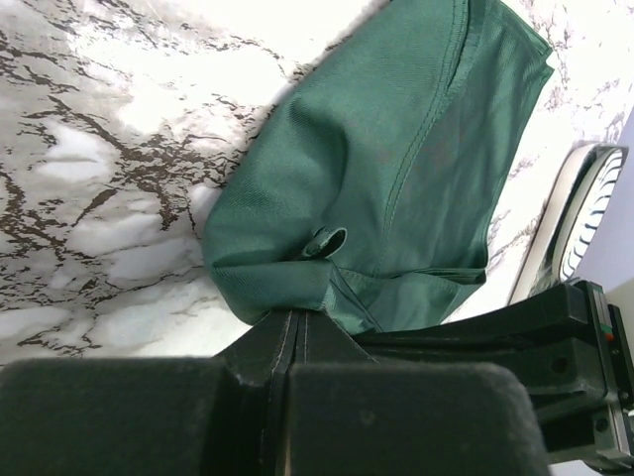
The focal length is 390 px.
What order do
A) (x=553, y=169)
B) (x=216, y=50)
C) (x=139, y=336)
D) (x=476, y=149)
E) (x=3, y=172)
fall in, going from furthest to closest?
(x=553, y=169) > (x=476, y=149) > (x=139, y=336) > (x=216, y=50) > (x=3, y=172)

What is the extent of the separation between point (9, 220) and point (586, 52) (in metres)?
0.46

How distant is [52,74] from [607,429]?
0.22m

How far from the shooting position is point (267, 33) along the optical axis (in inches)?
5.13

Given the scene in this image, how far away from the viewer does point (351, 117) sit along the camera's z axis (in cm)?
16.7

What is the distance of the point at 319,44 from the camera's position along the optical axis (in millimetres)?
146

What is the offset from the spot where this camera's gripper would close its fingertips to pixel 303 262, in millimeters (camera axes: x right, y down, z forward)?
(0, -11, 9)

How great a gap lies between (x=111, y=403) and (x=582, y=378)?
17.5cm

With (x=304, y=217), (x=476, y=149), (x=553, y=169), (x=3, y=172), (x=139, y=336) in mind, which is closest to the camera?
(x=3, y=172)

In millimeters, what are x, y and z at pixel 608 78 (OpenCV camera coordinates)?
(335, -190, 444)

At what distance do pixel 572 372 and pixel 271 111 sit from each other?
156mm

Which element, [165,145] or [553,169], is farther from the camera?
[553,169]

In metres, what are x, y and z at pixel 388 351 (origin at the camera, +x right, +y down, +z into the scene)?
(0.040, 0.063, 0.223)

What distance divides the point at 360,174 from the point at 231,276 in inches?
3.16

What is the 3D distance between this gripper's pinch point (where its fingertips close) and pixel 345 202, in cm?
5.8

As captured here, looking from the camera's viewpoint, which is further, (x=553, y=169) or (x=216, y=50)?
(x=553, y=169)

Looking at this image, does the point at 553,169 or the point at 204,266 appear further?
the point at 553,169

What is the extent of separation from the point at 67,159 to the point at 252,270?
69mm

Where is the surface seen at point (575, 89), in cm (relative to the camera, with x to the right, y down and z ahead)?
(25.2, -15.0, 37.8)

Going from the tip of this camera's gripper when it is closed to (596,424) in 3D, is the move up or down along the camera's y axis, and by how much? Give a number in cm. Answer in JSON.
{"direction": "down", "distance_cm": 5.5}

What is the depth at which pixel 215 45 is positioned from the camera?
120 millimetres

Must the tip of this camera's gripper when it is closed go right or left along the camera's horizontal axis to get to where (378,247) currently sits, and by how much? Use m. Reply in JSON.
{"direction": "right", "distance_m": 0.041}

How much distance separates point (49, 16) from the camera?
9.1cm

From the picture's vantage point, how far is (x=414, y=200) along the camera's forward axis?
0.23 metres

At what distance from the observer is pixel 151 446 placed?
3.0 centimetres

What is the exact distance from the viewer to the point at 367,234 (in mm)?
210

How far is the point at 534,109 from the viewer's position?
32.3cm
